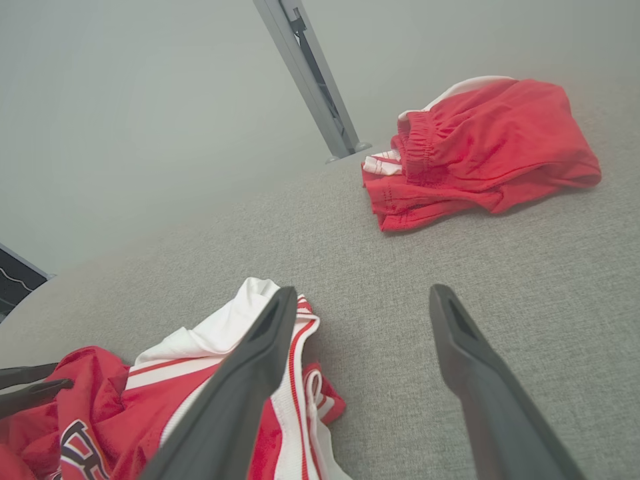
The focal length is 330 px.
closer: the point at (337, 187) or the point at (195, 24): the point at (337, 187)
closer: the point at (37, 360) or the point at (577, 90): the point at (577, 90)
closer: the point at (188, 315) or the point at (136, 300): the point at (188, 315)
estimated 3D distance, the point at (337, 187) to the point at (37, 360): 393 millimeters
dist the point at (188, 315) to the point at (41, 359): 218 millimeters
